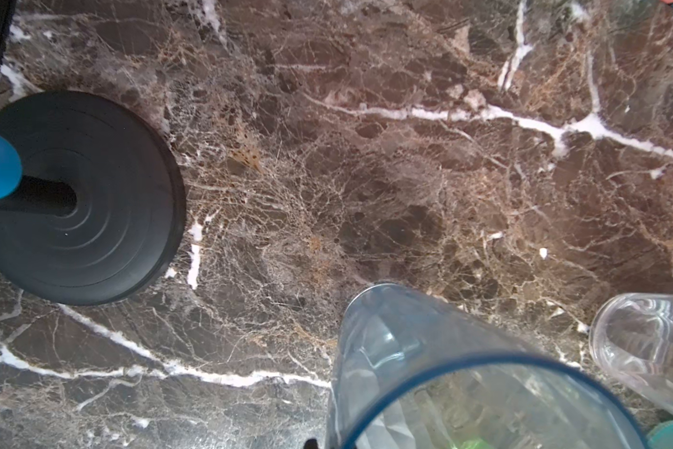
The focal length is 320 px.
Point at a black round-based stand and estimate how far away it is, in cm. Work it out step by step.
Pixel: (84, 254)
Edge pixels: (54, 300), (105, 99)
Span in the image = sqrt((105 - 54)^2 + (300 - 99)^2) = 207 px
Real span ≈ 11.0 cm
Depth = focal length * real span / span in the image = 320 * 11.0 / 207 = 17.0 cm
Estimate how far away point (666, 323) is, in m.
0.185
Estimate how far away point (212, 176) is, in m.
0.198
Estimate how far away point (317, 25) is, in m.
0.194
